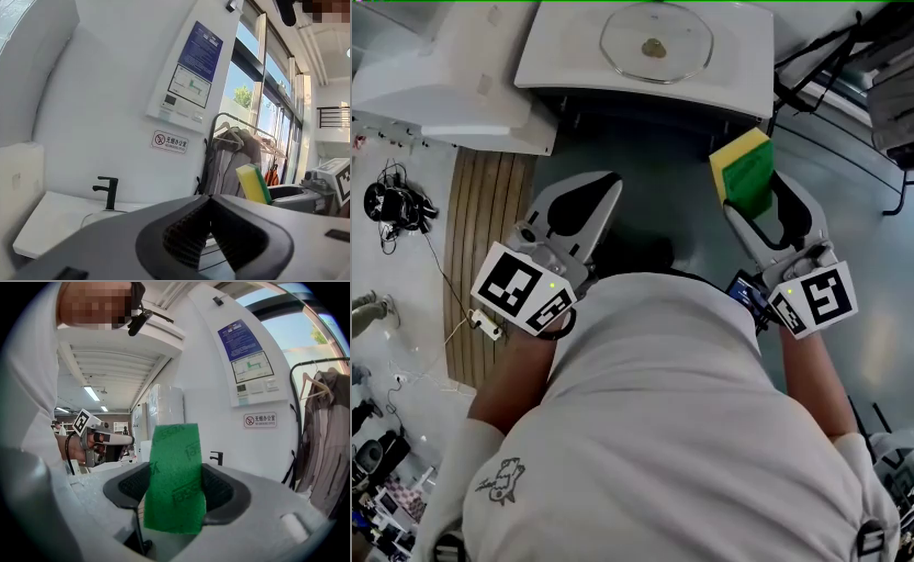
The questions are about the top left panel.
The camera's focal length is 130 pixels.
sensor-to-blue-headed poster at 200,65 distance:
84.7 cm
lens-to-point 99,202 distance:
68.7 cm
estimated depth of the small red-and-white prohibition sign at 168,141:
86.9 cm
